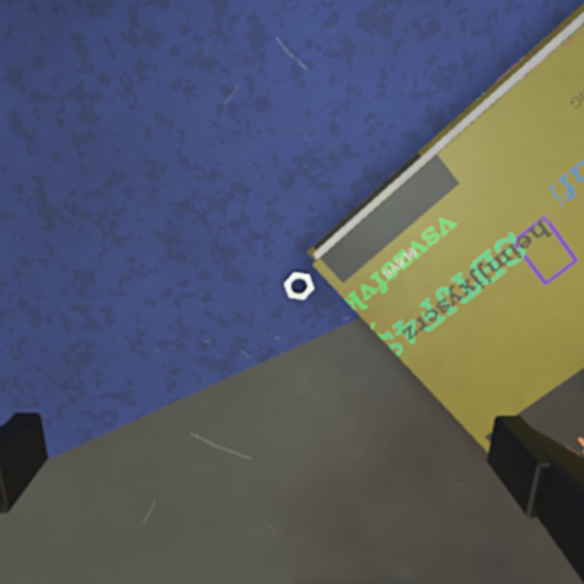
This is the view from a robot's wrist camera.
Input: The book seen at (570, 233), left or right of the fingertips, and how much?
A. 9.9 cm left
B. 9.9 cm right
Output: B
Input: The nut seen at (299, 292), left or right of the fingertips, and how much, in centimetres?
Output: 1.2 cm right
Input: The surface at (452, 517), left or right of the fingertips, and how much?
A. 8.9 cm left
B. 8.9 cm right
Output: B
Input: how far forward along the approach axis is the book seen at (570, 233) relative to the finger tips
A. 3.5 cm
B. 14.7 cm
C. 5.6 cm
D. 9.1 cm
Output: C
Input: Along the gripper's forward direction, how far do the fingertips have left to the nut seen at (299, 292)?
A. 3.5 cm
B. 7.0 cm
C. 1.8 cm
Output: B
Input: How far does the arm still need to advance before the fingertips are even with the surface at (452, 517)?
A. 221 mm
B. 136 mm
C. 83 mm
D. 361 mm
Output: C
